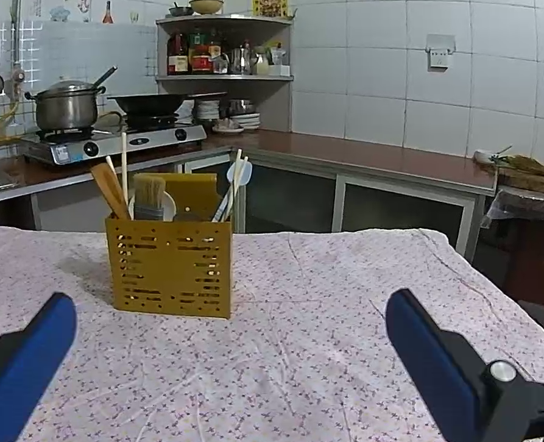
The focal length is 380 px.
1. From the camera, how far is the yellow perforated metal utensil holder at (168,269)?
0.443 metres
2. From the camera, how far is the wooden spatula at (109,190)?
0.433 metres
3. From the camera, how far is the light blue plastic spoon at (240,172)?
0.500 metres
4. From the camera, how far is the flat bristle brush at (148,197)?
0.426 metres
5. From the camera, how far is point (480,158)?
1.466 metres
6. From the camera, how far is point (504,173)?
1.230 metres
